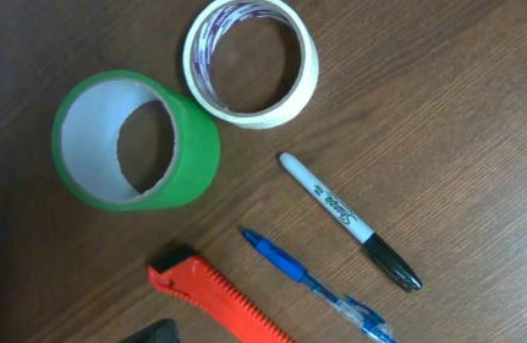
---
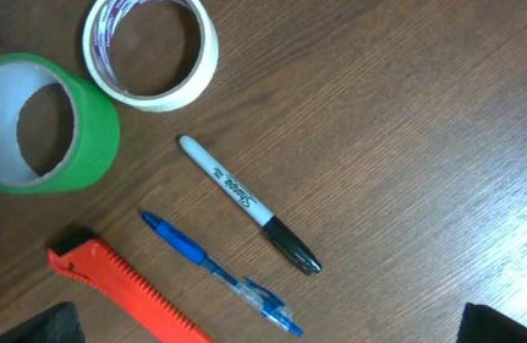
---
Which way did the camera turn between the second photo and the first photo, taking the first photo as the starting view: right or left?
right
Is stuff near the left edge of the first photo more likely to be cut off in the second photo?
yes
